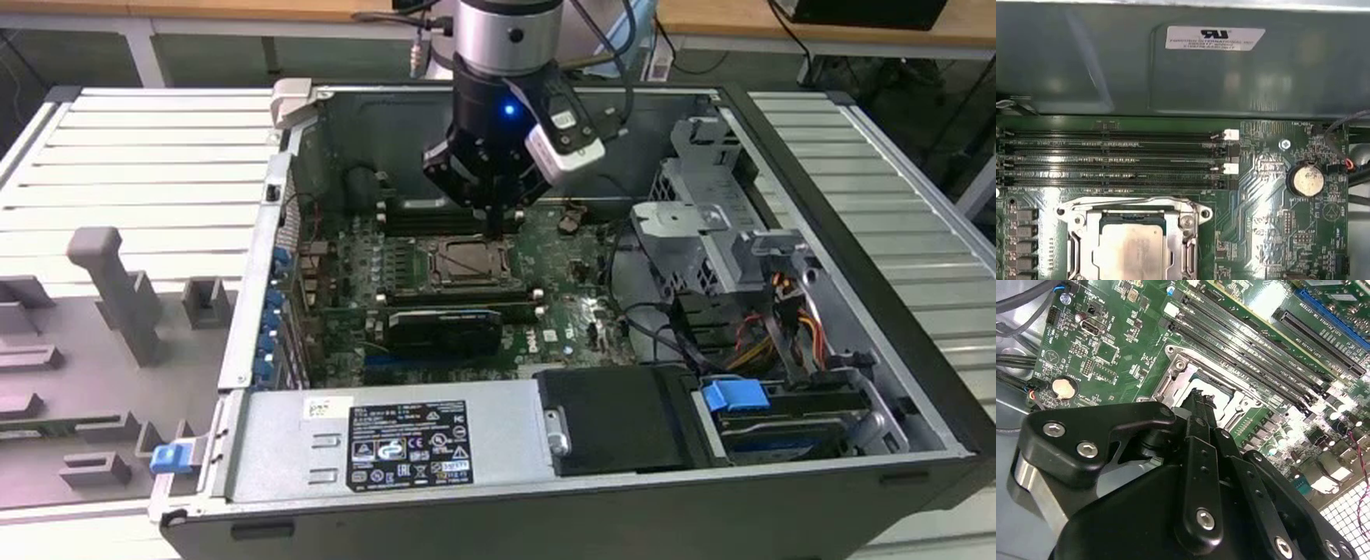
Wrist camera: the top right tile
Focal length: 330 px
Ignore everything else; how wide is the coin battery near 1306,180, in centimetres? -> 2.4 cm or so.
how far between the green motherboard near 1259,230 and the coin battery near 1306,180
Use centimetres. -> That's roughly 4.4 cm.
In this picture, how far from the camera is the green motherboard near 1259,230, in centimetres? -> Maybe 21.7 cm.
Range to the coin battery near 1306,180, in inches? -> Approximately 8.3 in.
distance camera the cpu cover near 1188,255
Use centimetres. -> The camera is 20.9 cm from the cpu cover near 1188,255.
